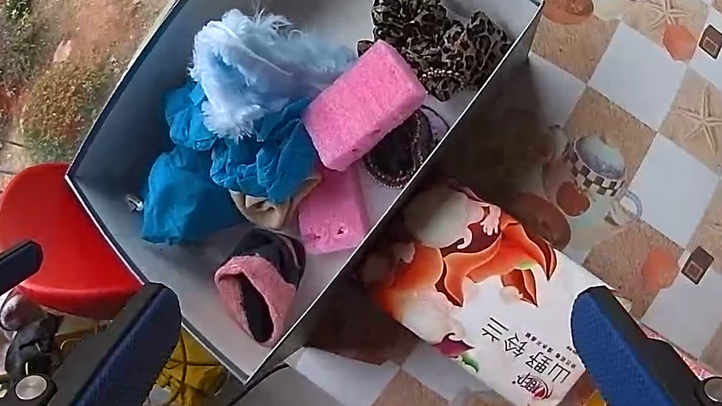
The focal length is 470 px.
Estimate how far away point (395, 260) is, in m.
0.27
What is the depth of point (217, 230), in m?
0.36
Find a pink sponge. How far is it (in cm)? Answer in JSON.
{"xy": [363, 106], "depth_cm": 26.2}
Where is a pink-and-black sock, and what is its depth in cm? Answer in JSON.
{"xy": [260, 292], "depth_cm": 29.2}
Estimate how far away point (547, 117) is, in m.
0.33
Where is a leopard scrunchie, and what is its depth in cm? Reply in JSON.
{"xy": [437, 33], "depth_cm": 32.9}
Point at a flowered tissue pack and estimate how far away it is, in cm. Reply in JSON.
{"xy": [489, 300], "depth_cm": 25.5}
